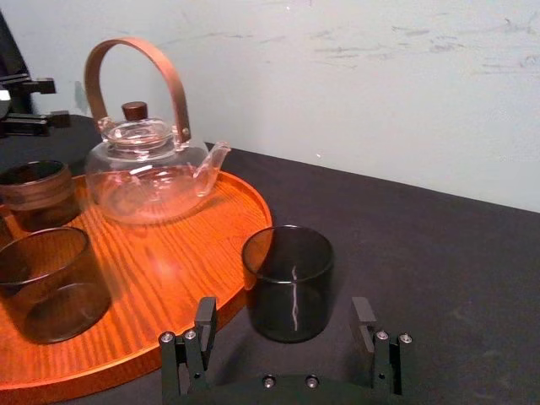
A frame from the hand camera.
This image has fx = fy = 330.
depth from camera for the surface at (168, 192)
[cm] 35.1 centimeters
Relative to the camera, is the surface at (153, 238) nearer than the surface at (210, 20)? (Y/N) Y
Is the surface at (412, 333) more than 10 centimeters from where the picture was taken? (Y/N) Y
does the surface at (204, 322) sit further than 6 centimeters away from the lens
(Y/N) Y
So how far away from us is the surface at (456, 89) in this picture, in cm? 37.7 centimeters
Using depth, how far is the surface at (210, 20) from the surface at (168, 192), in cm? 31.7 centimeters
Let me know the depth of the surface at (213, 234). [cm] 35.1 centimeters
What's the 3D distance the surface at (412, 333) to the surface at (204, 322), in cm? 15.8 centimeters
